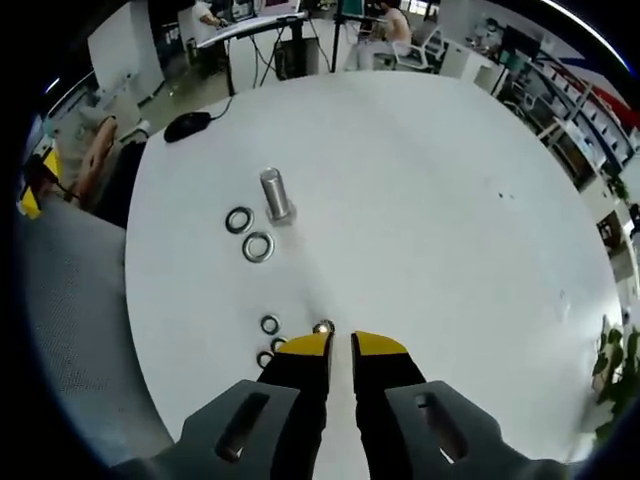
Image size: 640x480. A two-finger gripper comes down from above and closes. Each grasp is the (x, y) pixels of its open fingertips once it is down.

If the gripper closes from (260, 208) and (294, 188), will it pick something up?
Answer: Yes

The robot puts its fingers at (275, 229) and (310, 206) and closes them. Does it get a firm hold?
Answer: No

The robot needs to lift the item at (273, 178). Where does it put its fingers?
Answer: [[247, 207], [304, 186]]

